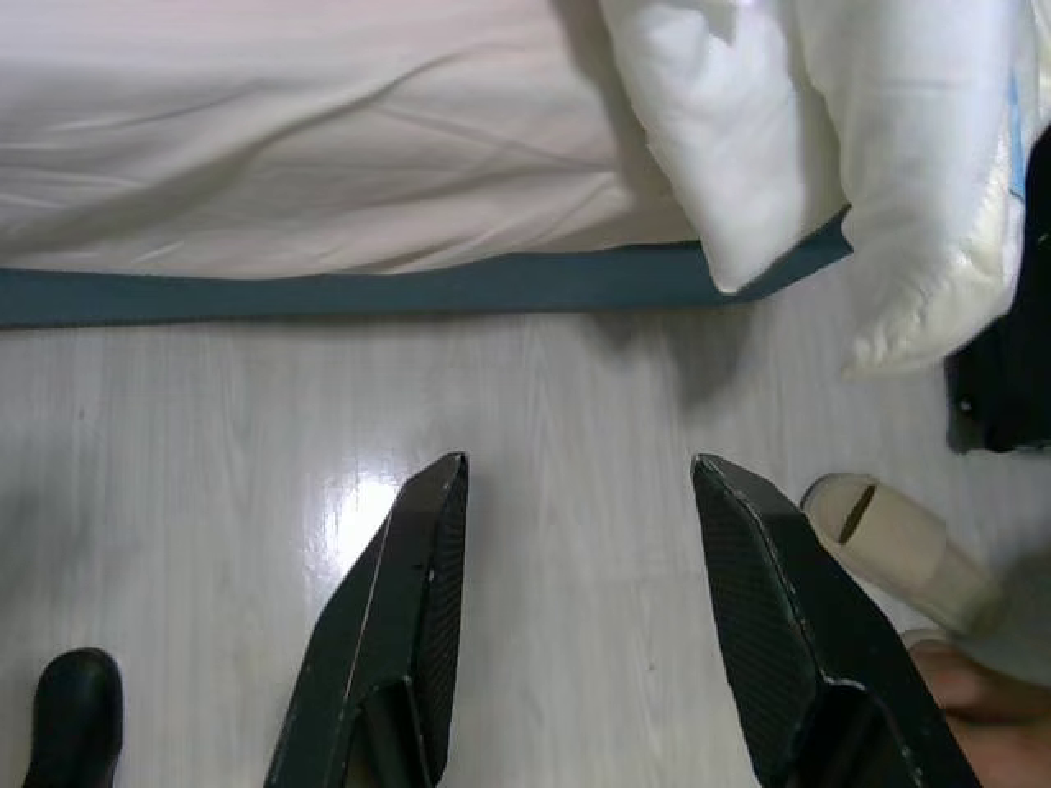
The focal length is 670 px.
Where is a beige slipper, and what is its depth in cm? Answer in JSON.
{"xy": [877, 532], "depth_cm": 77.5}
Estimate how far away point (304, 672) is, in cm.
6.8
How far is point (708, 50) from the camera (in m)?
0.321
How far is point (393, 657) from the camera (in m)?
0.068
